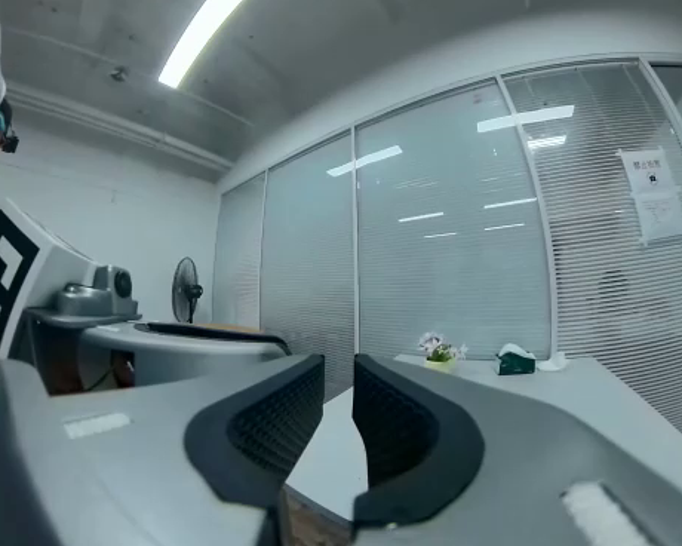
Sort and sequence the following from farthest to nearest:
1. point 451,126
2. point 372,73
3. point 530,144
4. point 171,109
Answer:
point 171,109 > point 372,73 > point 451,126 > point 530,144

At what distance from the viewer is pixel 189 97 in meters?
1.565

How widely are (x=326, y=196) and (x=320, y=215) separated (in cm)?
15.3

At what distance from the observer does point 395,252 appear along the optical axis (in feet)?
4.232

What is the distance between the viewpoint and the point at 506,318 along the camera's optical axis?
93.5 cm

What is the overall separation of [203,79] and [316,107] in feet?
5.434

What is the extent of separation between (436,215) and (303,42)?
223.0cm

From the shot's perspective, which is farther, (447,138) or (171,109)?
(171,109)

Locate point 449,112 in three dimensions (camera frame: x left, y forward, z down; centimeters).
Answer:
(-67.0, 107.7, -96.1)

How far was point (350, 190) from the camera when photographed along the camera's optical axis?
4.885 feet

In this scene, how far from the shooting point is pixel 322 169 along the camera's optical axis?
1.654 m

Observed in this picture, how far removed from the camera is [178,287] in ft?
7.445

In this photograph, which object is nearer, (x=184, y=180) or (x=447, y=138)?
(x=447, y=138)

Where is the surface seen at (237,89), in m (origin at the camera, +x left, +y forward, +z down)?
(1.296, 2.100, -2.245)

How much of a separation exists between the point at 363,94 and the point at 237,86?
180.6 cm

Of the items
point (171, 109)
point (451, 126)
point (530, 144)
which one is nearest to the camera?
point (530, 144)

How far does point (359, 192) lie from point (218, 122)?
8.127 ft

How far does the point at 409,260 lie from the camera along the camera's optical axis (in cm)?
123.4

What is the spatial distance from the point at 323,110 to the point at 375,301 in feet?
5.504

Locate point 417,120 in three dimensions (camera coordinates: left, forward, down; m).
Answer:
(-0.497, 1.204, -0.965)

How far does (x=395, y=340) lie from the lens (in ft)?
4.158

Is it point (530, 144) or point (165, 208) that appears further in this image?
point (165, 208)

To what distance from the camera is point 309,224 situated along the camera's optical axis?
1.705 m
